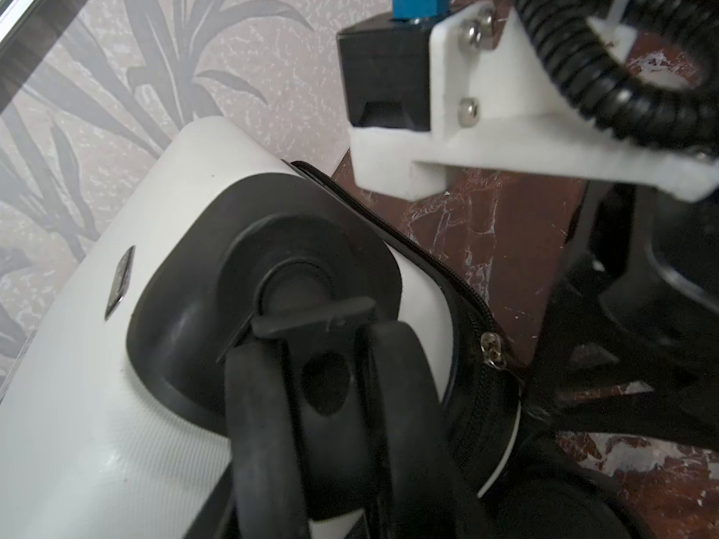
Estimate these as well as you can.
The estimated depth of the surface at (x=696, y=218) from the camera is 7.6 cm.
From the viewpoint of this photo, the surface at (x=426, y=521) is 6.6 cm away.
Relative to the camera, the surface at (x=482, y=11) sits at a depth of 8.9 cm.
